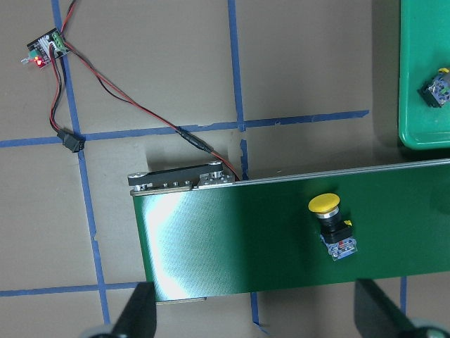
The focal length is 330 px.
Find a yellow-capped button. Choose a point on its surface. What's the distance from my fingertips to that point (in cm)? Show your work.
Where the fingertips would meet: at (252, 287), depth: about 16.0 cm
Yellow-capped button: at (322, 203), depth: about 40.9 cm
Forward = object depth - fingertip depth = 40.9 - 16.0 = 24.9 cm
Right of the fingertips: about 10.7 cm
Down from the fingertips: about -1.6 cm
Straight-line distance = sqrt(forward^2 + right^2 + down^2) = sqrt(24.9^2 + 10.7^2 + (-1.6)^2) = 27.1 cm
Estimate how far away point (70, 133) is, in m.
0.475
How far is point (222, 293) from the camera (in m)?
0.437
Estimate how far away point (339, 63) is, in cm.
45.6
